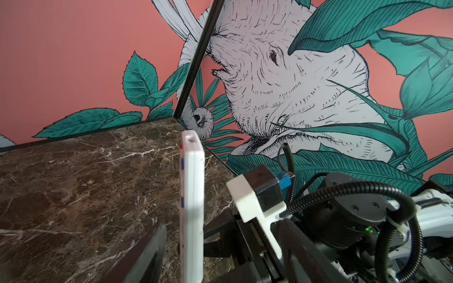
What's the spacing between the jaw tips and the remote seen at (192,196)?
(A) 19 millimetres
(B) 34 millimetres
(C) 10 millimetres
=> (B) 34 millimetres
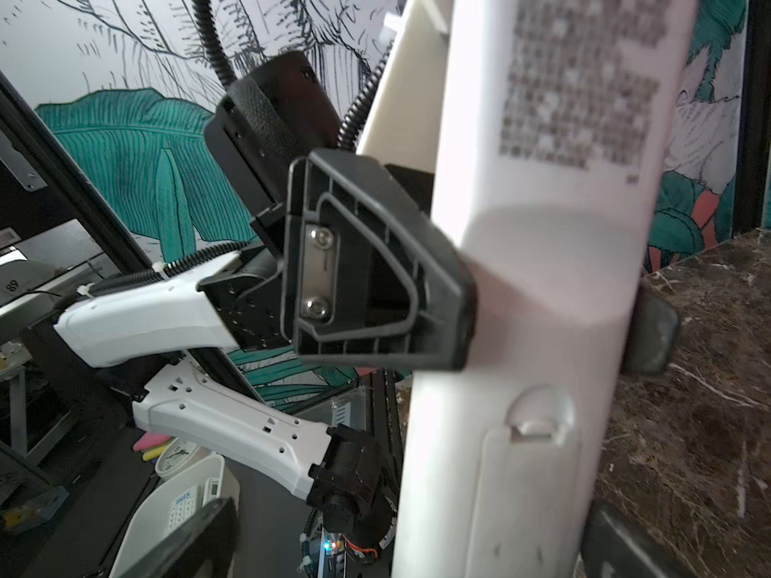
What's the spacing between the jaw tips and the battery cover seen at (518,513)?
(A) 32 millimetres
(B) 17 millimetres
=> (A) 32 millimetres
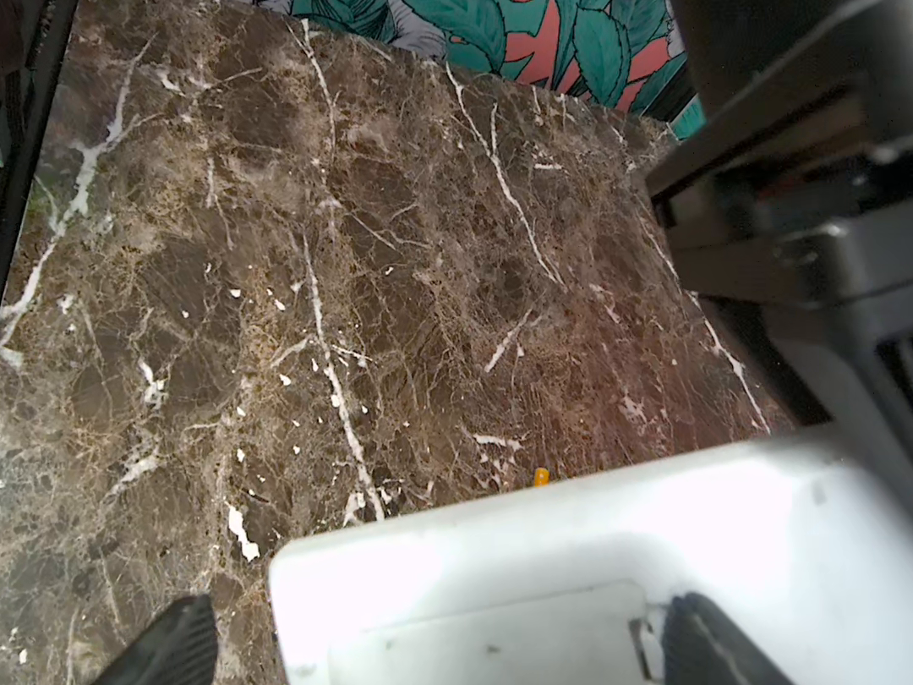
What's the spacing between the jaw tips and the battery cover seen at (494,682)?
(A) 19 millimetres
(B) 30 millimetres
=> (A) 19 millimetres
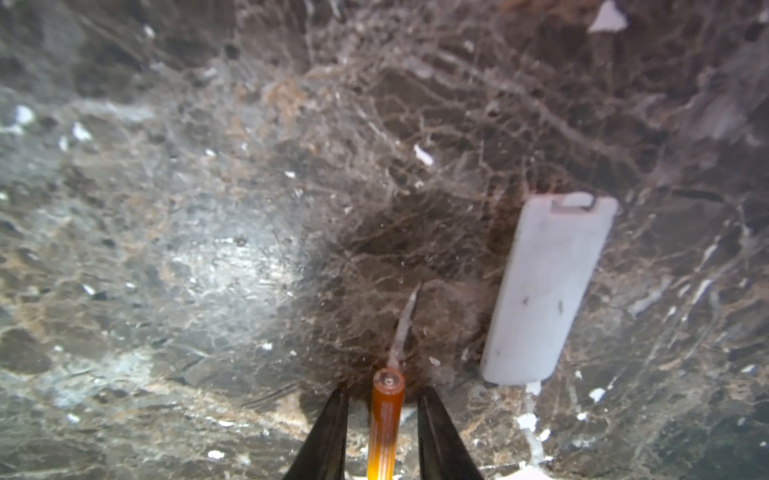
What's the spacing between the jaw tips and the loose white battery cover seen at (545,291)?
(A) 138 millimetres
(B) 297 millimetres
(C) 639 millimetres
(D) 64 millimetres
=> (D) 64 millimetres
